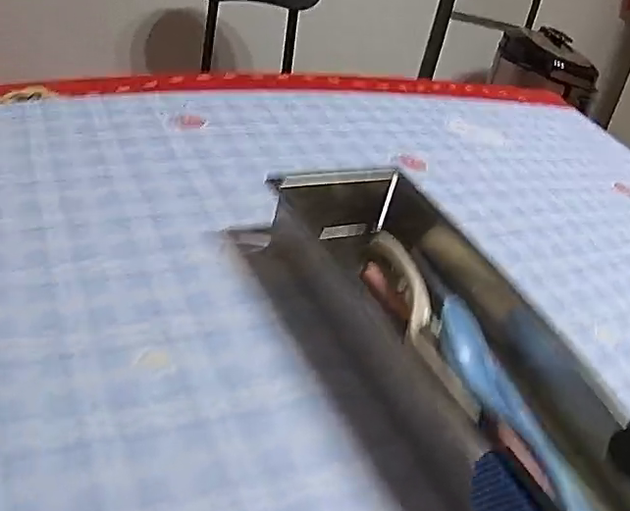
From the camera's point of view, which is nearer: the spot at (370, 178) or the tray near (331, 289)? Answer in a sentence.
That's the tray near (331, 289).
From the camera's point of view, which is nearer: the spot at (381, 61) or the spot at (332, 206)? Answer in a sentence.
That's the spot at (332, 206).
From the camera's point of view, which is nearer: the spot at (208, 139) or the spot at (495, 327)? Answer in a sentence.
That's the spot at (495, 327).
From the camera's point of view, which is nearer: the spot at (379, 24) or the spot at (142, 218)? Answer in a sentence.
That's the spot at (142, 218).
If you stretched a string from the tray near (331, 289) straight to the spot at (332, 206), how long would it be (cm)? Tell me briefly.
Somewhere around 8.2 cm.
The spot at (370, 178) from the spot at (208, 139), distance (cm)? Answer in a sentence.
They're about 14.3 cm apart.
